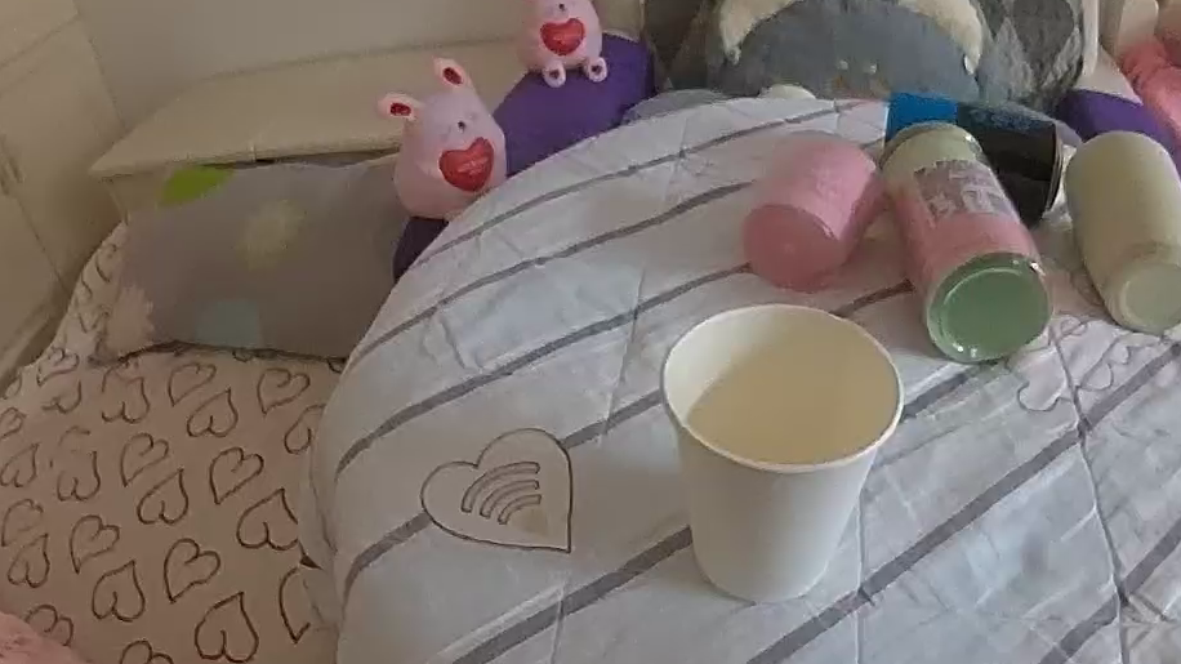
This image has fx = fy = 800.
If you stood behind the camera looking the way it points, which hand would be on the side of the pink cup: left or right?
right
In a mirror-image copy of the picture, is the pink cup farther right than the pale green jar?
yes
